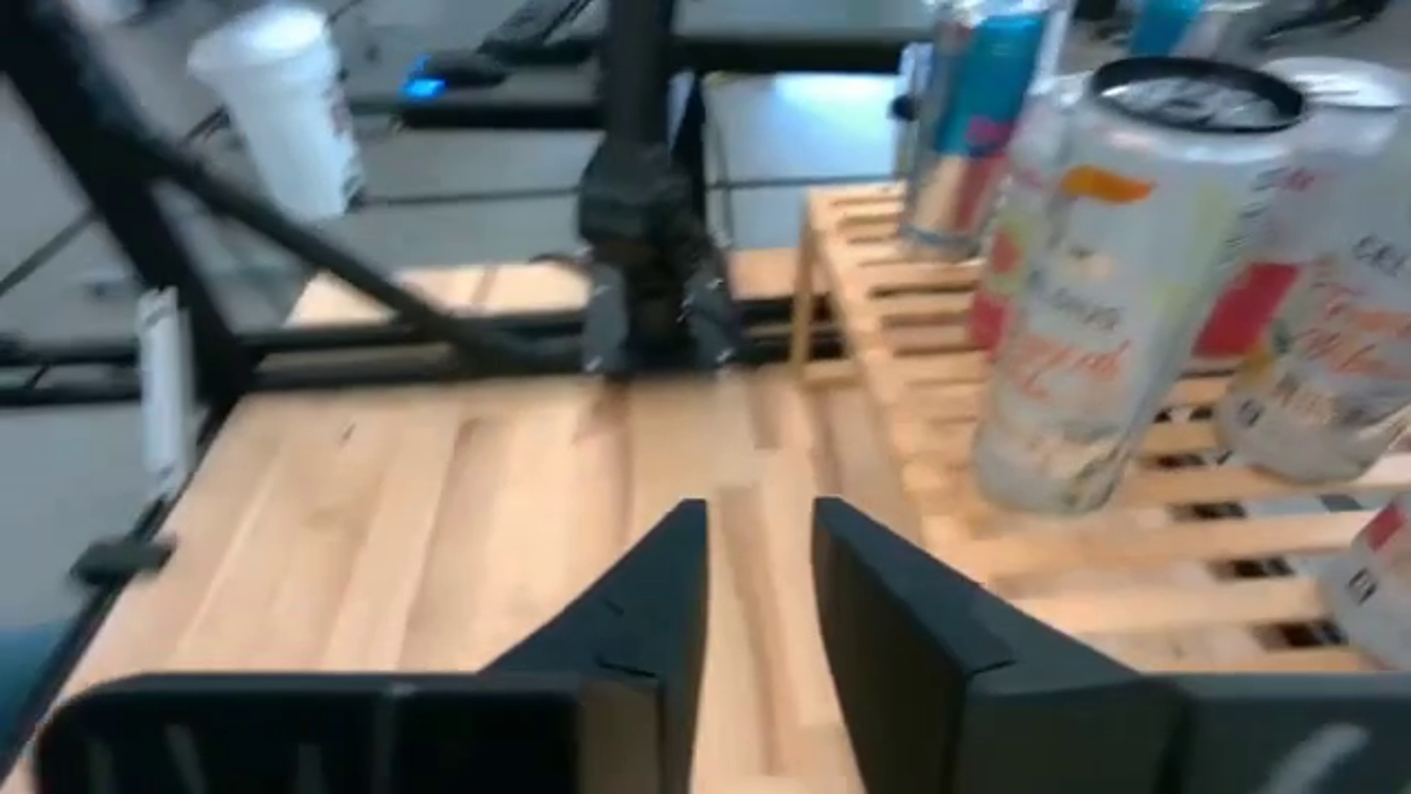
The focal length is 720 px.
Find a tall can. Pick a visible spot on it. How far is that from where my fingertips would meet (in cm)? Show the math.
Where the fingertips would meet: pixel (766, 522), depth ≈ 10.9 cm
Tall can: pixel (1182, 124), depth ≈ 17.7 cm
Forward = object depth - fingertip depth = 17.7 - 10.9 = 6.8 cm
Right of the fingertips ≈ 11.1 cm
Down from the fingertips ≈ -8.8 cm
Straight-line distance = sqrt(forward^2 + right^2 + down^2) = sqrt(6.8^2 + 11.1^2 + (-8.8)^2) = 15.7 cm
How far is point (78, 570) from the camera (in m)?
0.467
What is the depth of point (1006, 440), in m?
0.266
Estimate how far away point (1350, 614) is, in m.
0.234
